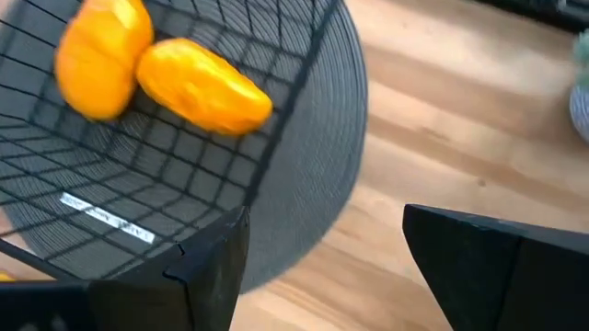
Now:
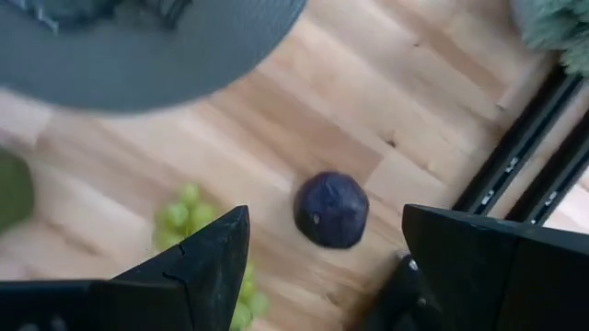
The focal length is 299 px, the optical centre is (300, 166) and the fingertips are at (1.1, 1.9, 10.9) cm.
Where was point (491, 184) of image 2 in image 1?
out of view
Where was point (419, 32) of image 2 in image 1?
[480, 172]
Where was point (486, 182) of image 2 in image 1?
out of view
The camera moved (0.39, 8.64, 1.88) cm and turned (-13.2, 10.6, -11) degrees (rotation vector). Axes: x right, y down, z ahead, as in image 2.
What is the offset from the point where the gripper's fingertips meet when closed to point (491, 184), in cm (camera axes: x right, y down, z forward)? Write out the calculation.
In image 1: out of view, so can't triangulate
Estimated depth ≈ 27.4 cm
Right of the camera ≈ 17.7 cm
Down from the camera ≈ 1.6 cm
From the fingertips = (right, down, depth) − fingertips = (17.7, 1.6, 27.4) − (1.1, 1.9, 10.9) = (16.6, -0.3, 16.5) cm
Would the fingertips close on that exact spot? no
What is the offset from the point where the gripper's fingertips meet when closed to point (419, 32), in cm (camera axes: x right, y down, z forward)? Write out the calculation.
In image 1: (480, 172)
Lens distortion: small
Corrected for the turn = (480, 172) rotated by (13.2, -10.6, 11) degrees = (415, 132)
Disparity in y = 132 − 32 = 100 px
Pixels from centre = 132 − 166 = -34 px
Depth = (focal length × move down − pixels from centre × move ahead) ÷ disparity = (299 × 8.64 − (-34) × 1.88) ÷ 100 = (2583.36 − (-63.92)) ÷ 100 = 2647.28 ÷ 100 = 26.5 cm
Right of the camera ≈ 10.6 cm
Down from the camera ≈ -12.0 cm
From the fingertips = (right, down, depth) − fingertips = (10.6, -12.0, 26.5) − (1.1, 1.9, 10.9) = (9.5, -13.9, 15.6) cm
Would the fingertips close on that exact spot? no
